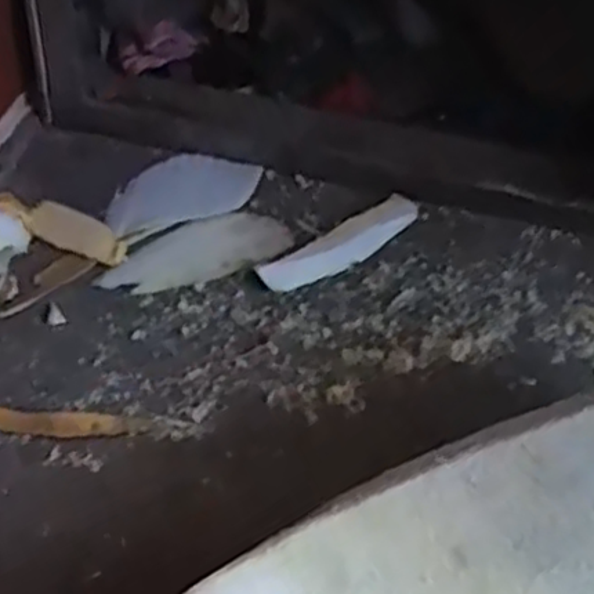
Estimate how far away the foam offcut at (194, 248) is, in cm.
83.2
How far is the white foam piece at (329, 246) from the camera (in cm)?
83.3
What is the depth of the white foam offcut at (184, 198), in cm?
88.7
